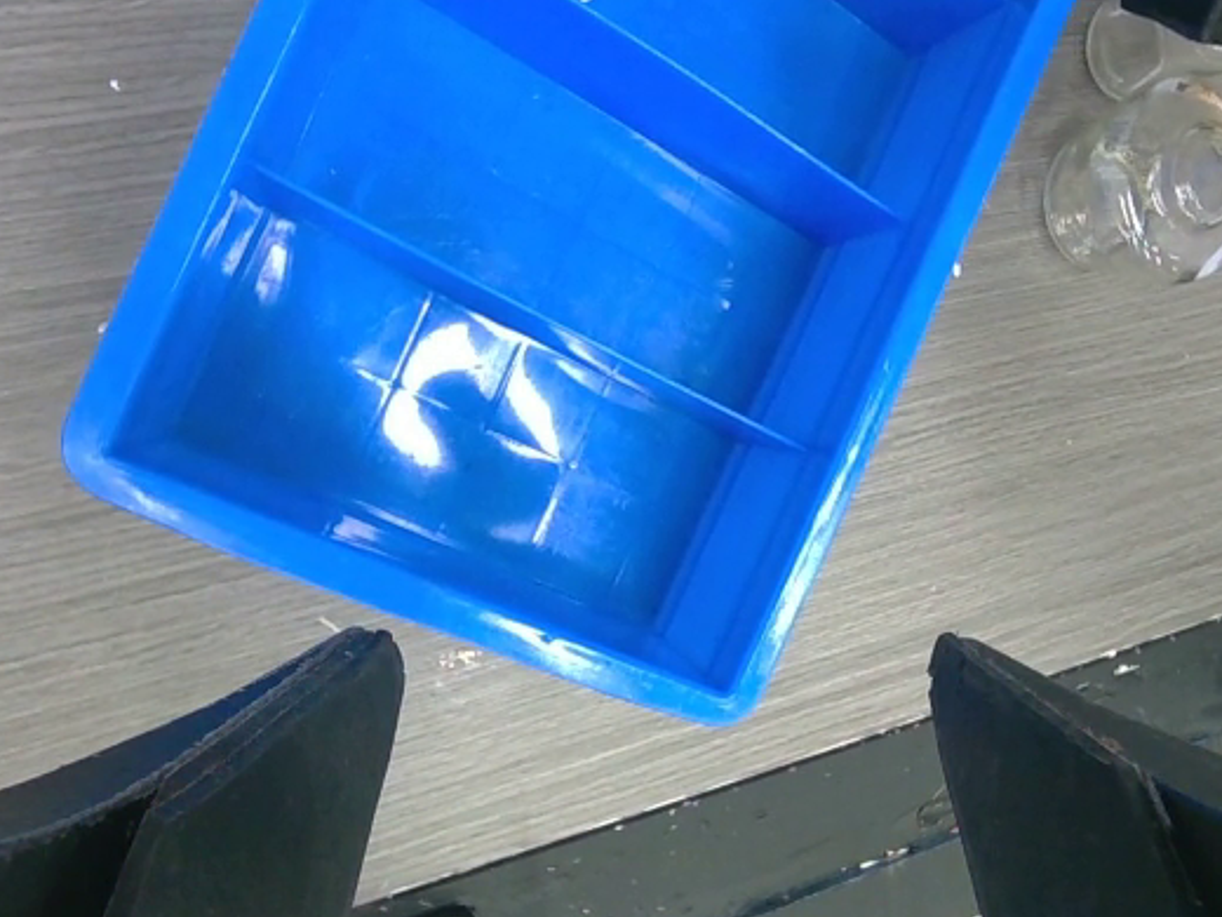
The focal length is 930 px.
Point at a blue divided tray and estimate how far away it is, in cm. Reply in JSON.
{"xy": [565, 163], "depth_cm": 32.1}
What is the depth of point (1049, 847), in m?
0.10
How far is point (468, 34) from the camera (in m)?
0.30
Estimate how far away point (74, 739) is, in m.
0.30
